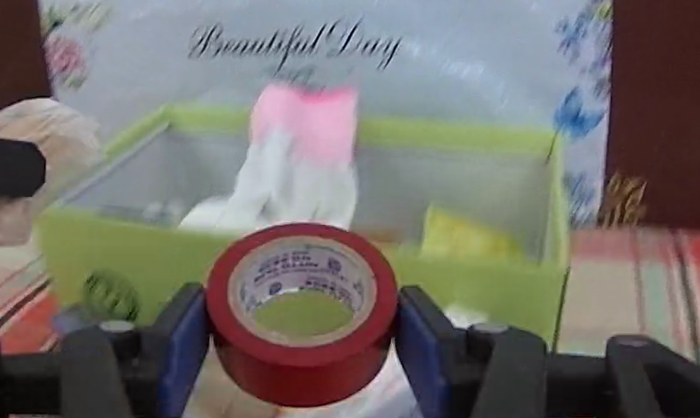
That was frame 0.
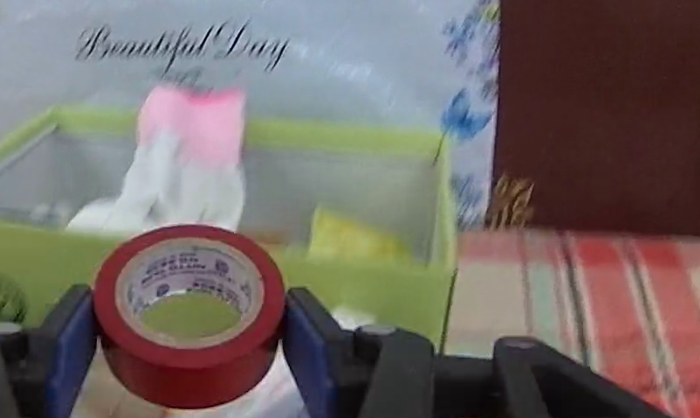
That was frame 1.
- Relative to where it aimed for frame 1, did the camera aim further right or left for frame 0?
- Left.
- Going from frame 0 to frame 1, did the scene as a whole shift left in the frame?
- Yes.
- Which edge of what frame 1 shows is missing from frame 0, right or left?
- Right.
